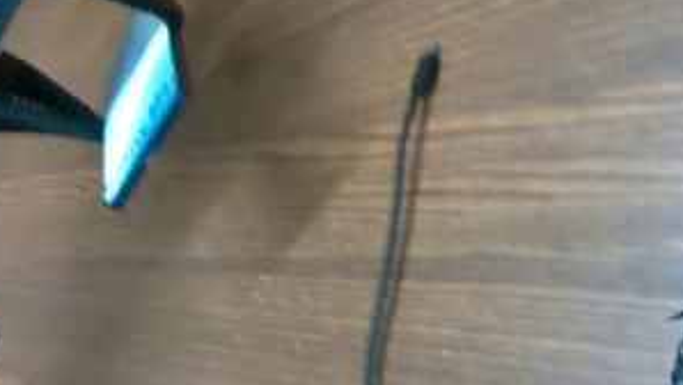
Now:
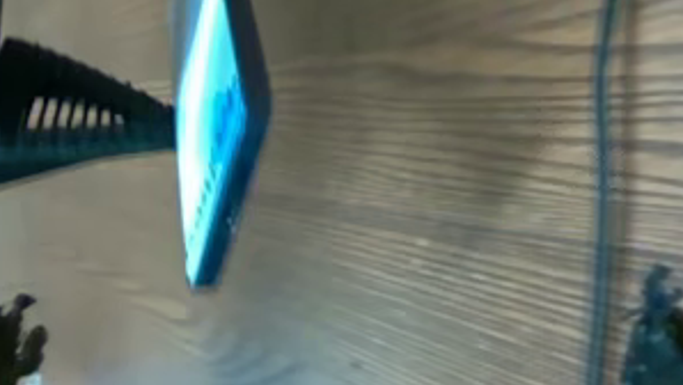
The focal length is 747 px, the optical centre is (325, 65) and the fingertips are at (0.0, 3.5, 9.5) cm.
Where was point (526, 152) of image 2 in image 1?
[347, 204]
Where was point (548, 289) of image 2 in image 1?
[351, 295]
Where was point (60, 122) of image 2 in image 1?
[32, 107]
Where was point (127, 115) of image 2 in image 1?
[74, 115]
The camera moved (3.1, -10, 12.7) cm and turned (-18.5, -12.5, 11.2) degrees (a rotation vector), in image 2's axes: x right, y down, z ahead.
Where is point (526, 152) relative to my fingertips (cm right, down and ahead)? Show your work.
In image 1: (347, 204)
Lens distortion: small
Corrected for the turn = (347, 204) rotated by (18.5, 12.5, -11.2) degrees = (517, -62)
Shift in y = -62 − 152 = -214 px
Pixels from centre = -62 − 65 = -127 px
Depth = (focal length × move down − pixels from centre × move ahead) / shift = (747 × (-10) − (-127) × 12.7) / (-214) = (-7470 − (-1612.9)) / (-214) = -5857.1 / (-214) = 27.4 cm
Right of the camera = (x − centre x) × depth / focal length = (526 − 325) × 27.4 / 747 = 7.4 cm
Down from the camera = (y − centre y) × depth / focal length = (152 − 65) × 27.4 / 747 = 3.2 cm
From the fingertips = (right, down, depth) − fingertips = (7.4, 3.2, 27.4) − (0.0, 3.5, 9.5) = (7.4, -0.3, 17.9) cm
Would closing now pinch that exact spot? no
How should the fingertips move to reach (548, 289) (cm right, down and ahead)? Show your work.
In image 1: (351, 295)
Lens distortion: small
Corrected for the turn = (351, 295) rotated by (18.5, 12.5, -11.2) degrees = (535, 26)
Shift in y = 26 − 289 = -263 px
Pixels from centre = 26 − 65 = -39 px
Depth = (focal length × move down − pixels from centre × move ahead) / shift = (747 × (-10) − (-39) × 12.7) / (-263) = (-7470 − (-495.3)) / (-263) = -6974.7 / (-263) = 26.5 cm
Right of the camera = (x − centre x) × depth / focal length = (548 − 325) × 26.5 / 747 = 7.9 cm
Down from the camera = (y − centre y) × depth / focal length = (289 − 65) × 26.5 / 747 = 7.9 cm
From the fingertips = (right, down, depth) − fingertips = (7.9, 7.9, 26.5) − (0.0, 3.5, 9.5) = (7.9, 4.4, 17.0) cm
Would closing now pinch that exact spot? no
